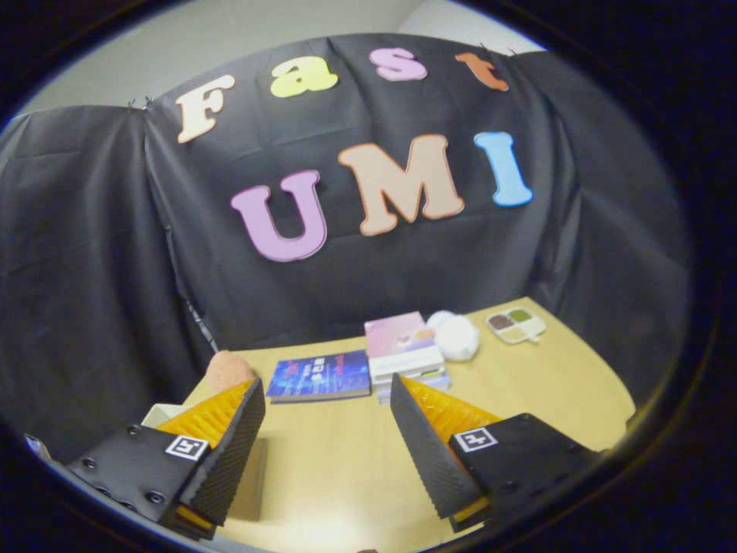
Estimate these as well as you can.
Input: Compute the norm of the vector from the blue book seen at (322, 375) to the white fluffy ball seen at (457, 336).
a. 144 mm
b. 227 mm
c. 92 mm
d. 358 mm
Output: d
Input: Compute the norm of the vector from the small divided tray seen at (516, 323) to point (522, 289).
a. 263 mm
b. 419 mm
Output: a
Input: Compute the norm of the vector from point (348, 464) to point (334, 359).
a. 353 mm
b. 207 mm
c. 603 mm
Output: a
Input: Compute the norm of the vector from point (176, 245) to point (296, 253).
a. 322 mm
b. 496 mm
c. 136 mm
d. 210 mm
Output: b
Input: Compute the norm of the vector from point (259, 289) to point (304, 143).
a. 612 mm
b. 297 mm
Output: a
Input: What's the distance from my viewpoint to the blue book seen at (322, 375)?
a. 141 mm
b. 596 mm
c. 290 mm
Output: b
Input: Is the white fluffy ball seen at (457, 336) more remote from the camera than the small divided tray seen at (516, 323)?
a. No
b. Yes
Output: a
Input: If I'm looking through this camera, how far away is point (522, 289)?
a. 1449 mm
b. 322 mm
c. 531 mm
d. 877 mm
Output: d
